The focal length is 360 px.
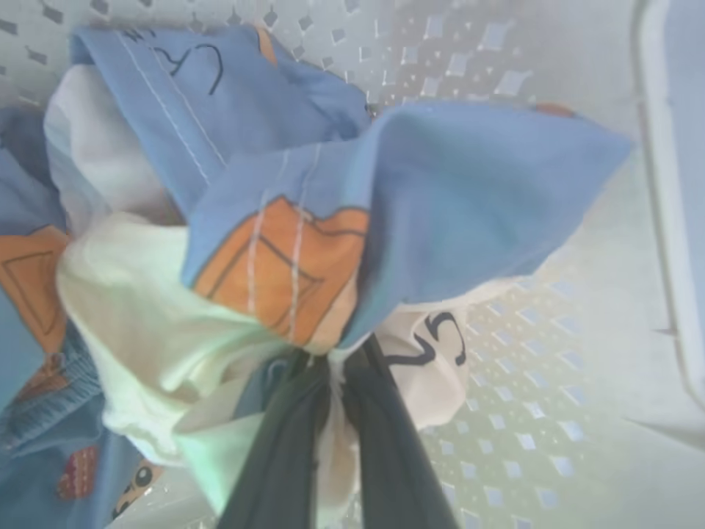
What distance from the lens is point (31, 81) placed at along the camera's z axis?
0.142 m

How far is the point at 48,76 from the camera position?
0.472ft

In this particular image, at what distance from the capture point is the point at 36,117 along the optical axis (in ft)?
0.513

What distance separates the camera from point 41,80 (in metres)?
0.144
